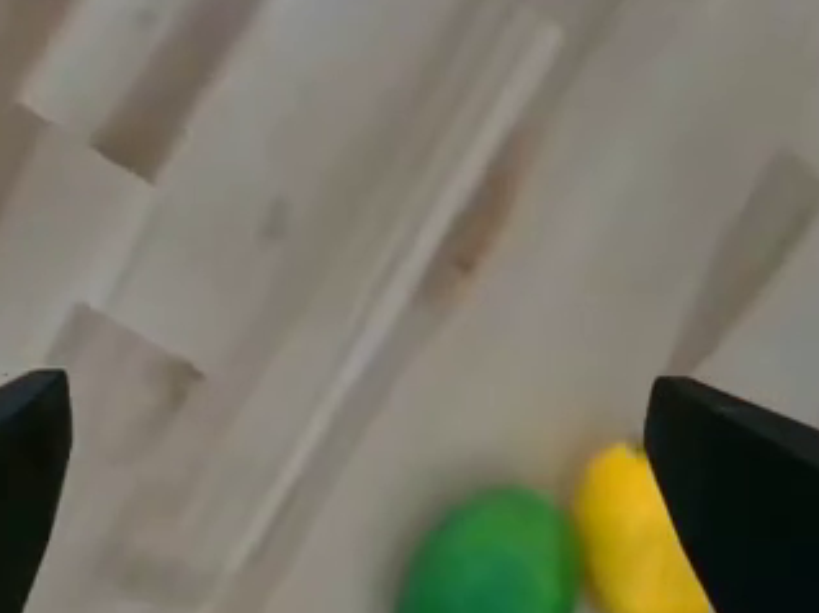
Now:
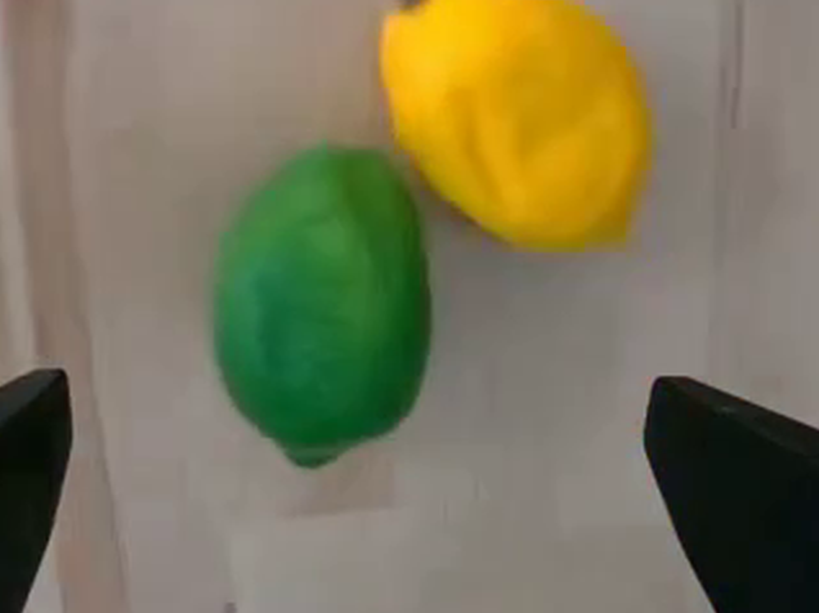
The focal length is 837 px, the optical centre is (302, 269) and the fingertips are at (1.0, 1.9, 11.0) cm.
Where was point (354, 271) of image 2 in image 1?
[543, 597]
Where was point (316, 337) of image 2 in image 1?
out of view
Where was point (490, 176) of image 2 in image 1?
[635, 588]
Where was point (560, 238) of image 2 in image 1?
out of view
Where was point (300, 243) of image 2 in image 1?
[527, 569]
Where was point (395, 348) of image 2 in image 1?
out of view
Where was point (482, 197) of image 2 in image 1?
[620, 594]
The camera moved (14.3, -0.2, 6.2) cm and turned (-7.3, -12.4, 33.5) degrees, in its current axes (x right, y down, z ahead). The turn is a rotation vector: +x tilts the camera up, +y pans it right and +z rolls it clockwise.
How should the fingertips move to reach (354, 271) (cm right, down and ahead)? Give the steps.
Same point in image 1: (543, 597)
Lens distortion: small
Corrected for the turn = (543, 597) rotated by (7.3, 12.4, -33.5) degrees = (863, 260)
Parallax in x = 863 - 354 = 509 px
Pixels from centre = 863 - 302 = 561 px
Depth = (focal length × move right - pixels from centre × move ahead) / parallax = (837 × 14.3 - 561 × 6.2) / 509 = (11969.1 - 3478.2) / 509 = 8490.9 / 509 = 16.7 cm
Right of the camera = (x - centre x) × depth / focal length = (354 - 302) × 16.7 / 837 = 1.0 cm
Down from the camera = (y - centre y) × depth / focal length = (271 - 269) × 16.7 / 837 = 0.0 cm
From the fingertips = (right, down, depth) - fingertips = (1.0, 0.0, 16.7) - (1.0, 1.9, 11.0) = (0.0, -1.9, 5.7) cm
If I closed now, would that point be between the fingertips? no
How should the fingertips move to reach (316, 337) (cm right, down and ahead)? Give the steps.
Same point in image 1: out of view, so can't triangulate
Estimated depth ≈ 16.0 cm
Right of the camera = (x - centre x) × depth / focal length = (316 - 302) × 16.0 / 837 = 0.3 cm
Down from the camera = (y - centre y) × depth / focal length = (337 - 269) × 16.0 / 837 = 1.3 cm
From the fingertips = (right, down, depth) - fingertips = (0.3, 1.3, 16.0) - (1.0, 1.9, 11.0) = (-0.7, -0.6, 5.0) cm
If I closed now, would that point be between the fingertips? no
